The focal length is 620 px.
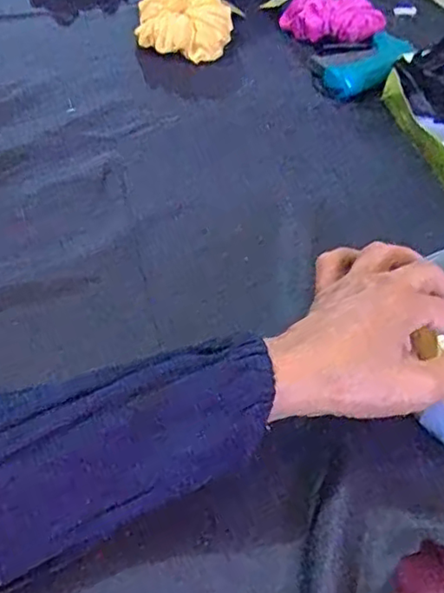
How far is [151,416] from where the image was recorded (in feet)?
1.002

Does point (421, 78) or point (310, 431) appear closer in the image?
point (310, 431)

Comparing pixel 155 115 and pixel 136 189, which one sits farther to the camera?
pixel 155 115

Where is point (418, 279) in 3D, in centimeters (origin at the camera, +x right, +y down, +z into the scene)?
(11.6, -1.1, 37.7)

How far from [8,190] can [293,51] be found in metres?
0.374

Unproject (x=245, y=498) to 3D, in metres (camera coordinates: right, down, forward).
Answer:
(0.012, 0.108, 0.343)

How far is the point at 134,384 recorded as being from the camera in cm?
31.0

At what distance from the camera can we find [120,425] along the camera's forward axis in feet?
0.995

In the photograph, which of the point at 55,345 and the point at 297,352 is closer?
the point at 297,352

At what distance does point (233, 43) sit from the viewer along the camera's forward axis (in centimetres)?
67.5

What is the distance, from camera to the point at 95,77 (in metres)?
0.607

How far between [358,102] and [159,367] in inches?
16.90

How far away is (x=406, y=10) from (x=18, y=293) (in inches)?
20.43

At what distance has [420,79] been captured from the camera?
558 mm

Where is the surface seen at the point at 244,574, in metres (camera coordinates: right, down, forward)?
(0.011, 0.140, 0.326)

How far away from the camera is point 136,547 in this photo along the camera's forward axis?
0.324 metres

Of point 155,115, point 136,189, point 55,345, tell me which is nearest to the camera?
point 55,345

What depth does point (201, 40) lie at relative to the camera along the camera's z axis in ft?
2.116

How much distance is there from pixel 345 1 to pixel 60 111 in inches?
14.09

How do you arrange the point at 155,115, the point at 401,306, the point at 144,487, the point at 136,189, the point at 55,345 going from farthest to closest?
the point at 155,115
the point at 136,189
the point at 55,345
the point at 401,306
the point at 144,487

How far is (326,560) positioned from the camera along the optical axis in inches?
13.18

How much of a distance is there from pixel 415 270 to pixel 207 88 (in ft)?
1.096

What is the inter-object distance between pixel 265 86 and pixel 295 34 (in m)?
0.116
